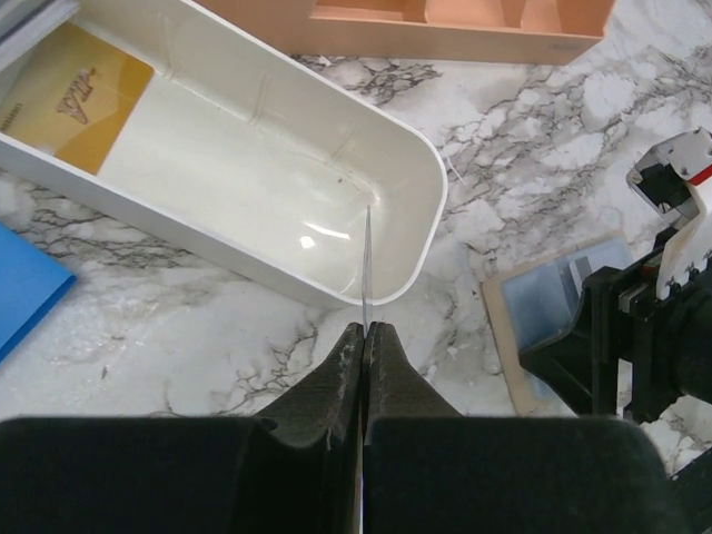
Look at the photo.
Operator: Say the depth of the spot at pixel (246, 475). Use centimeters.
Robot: 3.3 centimeters.
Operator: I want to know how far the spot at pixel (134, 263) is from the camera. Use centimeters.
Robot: 28.5 centimeters.
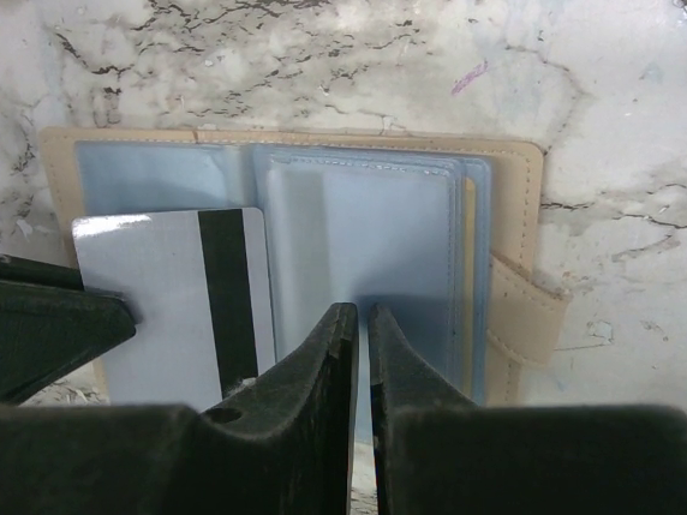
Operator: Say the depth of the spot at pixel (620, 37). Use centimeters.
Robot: 11.4 centimeters.
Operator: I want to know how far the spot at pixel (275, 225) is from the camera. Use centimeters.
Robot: 16.0 centimeters.
